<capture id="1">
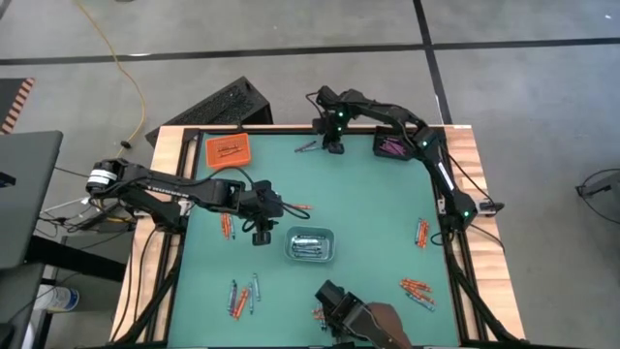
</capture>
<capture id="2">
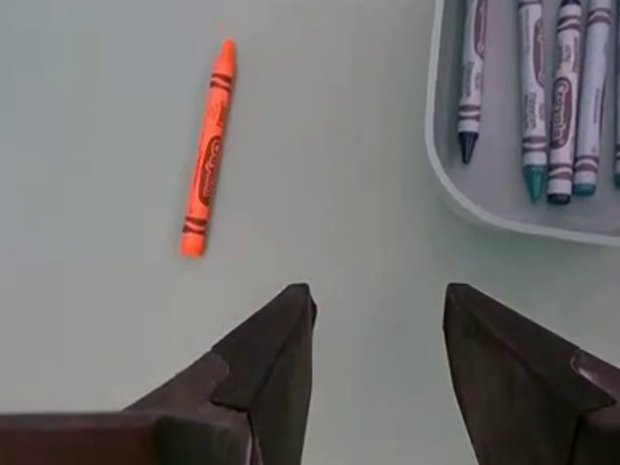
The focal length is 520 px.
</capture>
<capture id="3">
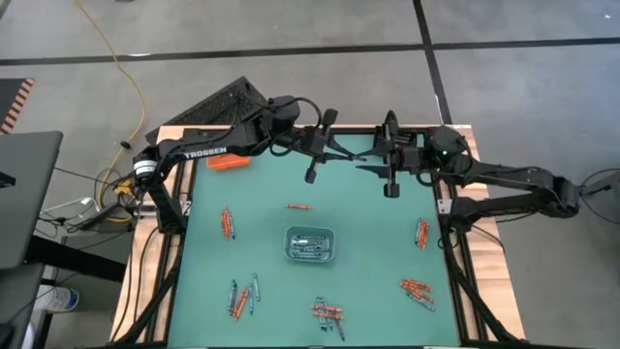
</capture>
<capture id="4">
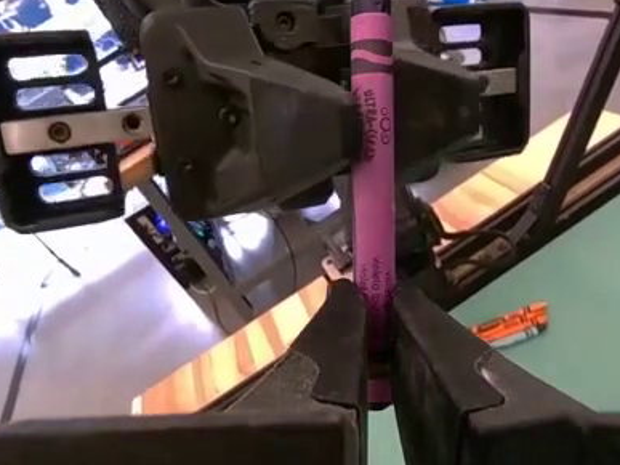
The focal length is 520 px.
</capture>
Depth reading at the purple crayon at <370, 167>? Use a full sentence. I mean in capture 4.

The z-distance from the camera to the purple crayon at <370, 167> is 0.114 m.

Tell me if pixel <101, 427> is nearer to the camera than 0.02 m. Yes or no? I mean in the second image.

No.

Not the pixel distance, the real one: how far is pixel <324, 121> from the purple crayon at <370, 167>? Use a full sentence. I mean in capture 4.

Going straight from pixel <324, 121> to the purple crayon at <370, 167> covers 0.015 m.

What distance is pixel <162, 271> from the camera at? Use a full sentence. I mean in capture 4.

The camera sees pixel <162, 271> at a depth of 2.977 m.

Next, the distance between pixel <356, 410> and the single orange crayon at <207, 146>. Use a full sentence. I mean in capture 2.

The segment joining pixel <356, 410> and the single orange crayon at <207, 146> has a length of 0.115 m.

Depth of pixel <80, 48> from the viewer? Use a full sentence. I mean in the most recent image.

The estimated depth of pixel <80, 48> from the camera is 0.174 m.

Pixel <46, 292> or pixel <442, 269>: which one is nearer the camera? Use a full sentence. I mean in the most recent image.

Comparing pixel <46, 292> and pixel <442, 269>, the smaller distance from the camera belongs to pixel <442, 269>.

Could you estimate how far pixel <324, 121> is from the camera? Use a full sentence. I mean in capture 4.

Pixel <324, 121> sits 0.117 m from the camera.

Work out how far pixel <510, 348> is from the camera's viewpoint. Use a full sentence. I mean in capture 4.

The distance between the lens and pixel <510, 348> is 0.487 m.

